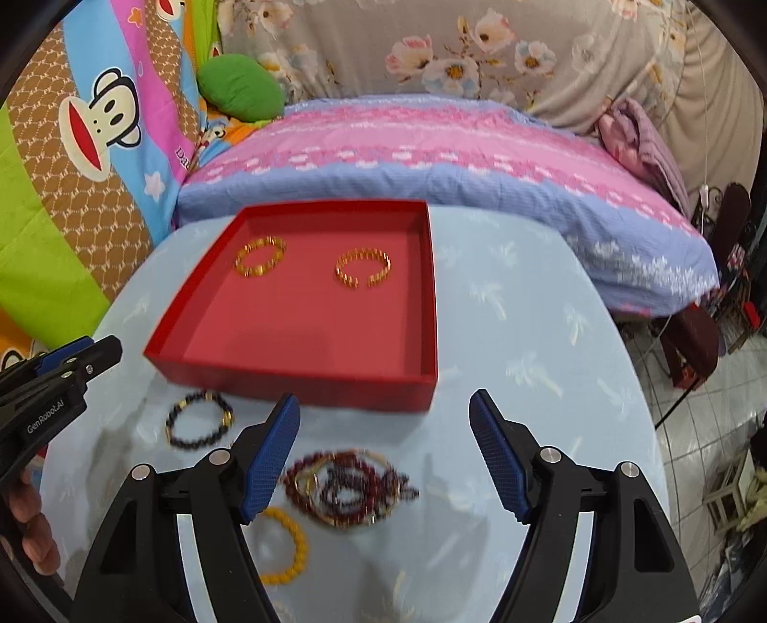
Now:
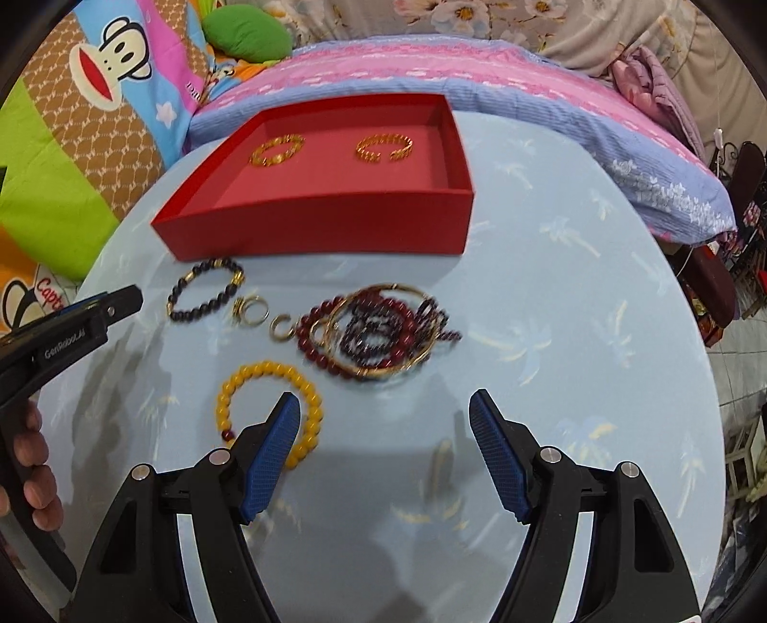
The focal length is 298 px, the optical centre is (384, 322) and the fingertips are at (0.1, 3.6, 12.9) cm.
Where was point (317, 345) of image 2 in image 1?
[301, 493]
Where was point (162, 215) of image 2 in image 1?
[152, 348]
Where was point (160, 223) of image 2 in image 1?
[151, 355]
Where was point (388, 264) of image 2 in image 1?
[360, 423]
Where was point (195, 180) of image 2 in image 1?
[180, 301]
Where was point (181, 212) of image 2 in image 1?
[167, 345]
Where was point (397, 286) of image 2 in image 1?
[366, 453]
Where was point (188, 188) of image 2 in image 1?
[174, 311]
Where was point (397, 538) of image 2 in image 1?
out of view
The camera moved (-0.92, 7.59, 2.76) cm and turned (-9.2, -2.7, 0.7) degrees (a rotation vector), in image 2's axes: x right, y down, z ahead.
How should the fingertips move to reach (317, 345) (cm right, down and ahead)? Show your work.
Same point in image 1: (301, 493)
Lens distortion: too large to triangulate
Depth ≈ 16.5 cm
Right of the camera = (x − centre x) × depth / focal length = (317 − 384) × 16.5 / 298 = -3.7 cm
Down from the camera = (y − centre y) × depth / focal length = (345 − 322) × 16.5 / 298 = 1.3 cm
Offset = (right, down, depth) − fingertips = (-3.7, 1.3, 16.5) − (0.1, 3.6, 12.9) = (-3.8, -2.3, 3.6) cm
Between the fingers? no
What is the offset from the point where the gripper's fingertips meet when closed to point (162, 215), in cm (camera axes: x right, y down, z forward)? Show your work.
Same point in image 1: (152, 348)
Lens distortion: too large to triangulate
Depth ≈ 18.4 cm
Right of the camera ≈ -18.5 cm
Down from the camera ≈ -8.9 cm
Offset = (right, down, depth) − fingertips = (-18.5, -8.9, 18.4) − (0.1, 3.6, 12.9) = (-18.6, -12.5, 5.5) cm
Between the fingers? no
